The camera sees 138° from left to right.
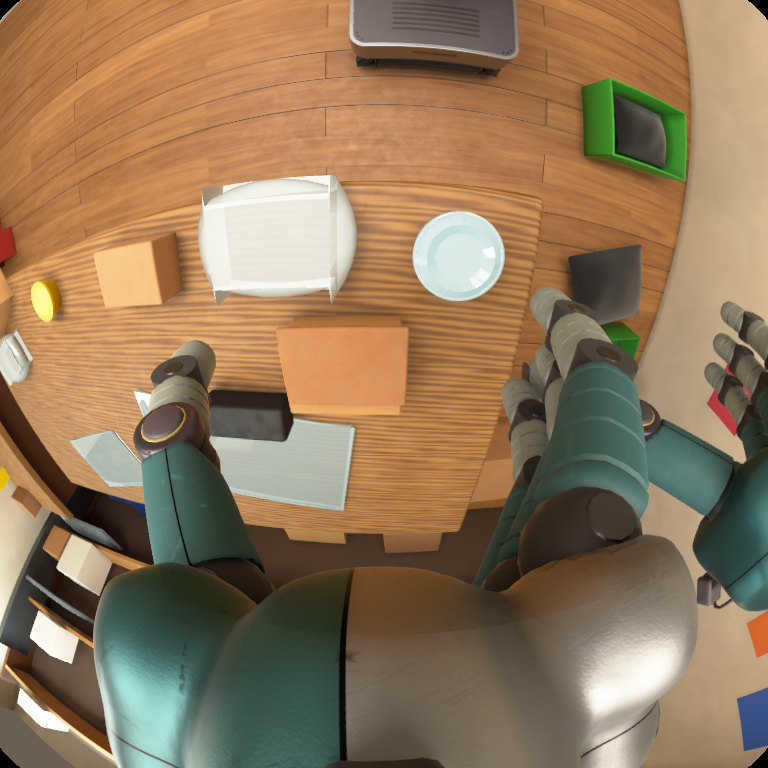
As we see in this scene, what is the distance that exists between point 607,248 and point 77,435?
2.517 metres

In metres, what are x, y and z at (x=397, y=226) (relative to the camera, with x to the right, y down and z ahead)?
(0.024, -0.281, 0.521)

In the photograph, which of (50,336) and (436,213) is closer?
(436,213)

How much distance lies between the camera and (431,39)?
54.7 cm

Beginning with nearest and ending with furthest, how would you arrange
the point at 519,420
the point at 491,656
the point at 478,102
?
the point at 491,656 < the point at 519,420 < the point at 478,102

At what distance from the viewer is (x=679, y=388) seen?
1182mm

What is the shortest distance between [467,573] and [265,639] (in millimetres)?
2200

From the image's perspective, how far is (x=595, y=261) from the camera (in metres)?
1.092

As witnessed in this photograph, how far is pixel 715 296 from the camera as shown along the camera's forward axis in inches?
34.73

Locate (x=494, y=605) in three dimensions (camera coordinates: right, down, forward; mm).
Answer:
(17, 34, 38)

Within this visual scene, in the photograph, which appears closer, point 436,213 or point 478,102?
point 436,213

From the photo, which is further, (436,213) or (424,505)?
(424,505)

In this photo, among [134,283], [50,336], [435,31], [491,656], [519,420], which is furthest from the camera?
[50,336]

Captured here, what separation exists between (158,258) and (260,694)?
66.2cm

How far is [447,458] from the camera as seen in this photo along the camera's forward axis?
0.872 metres

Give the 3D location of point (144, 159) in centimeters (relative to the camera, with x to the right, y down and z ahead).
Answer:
(-109.4, -102.6, 90.3)

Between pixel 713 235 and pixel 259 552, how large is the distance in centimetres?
325.1

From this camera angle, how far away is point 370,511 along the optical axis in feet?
3.401

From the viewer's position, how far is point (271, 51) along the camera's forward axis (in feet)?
2.298

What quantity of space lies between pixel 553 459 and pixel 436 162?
4.259 feet

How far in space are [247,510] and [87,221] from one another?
67.92 inches

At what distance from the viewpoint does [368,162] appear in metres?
1.022

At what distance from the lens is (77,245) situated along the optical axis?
479 millimetres
